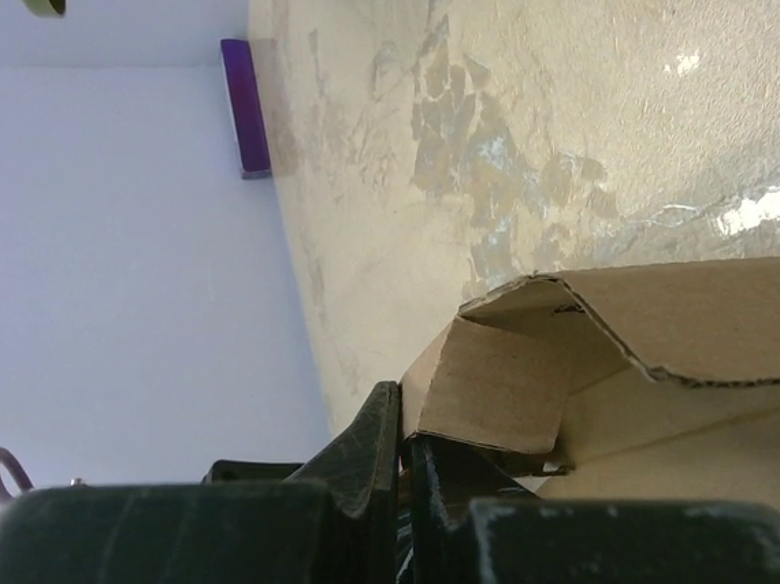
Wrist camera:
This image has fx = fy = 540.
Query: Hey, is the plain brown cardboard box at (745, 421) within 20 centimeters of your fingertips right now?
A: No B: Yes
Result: B
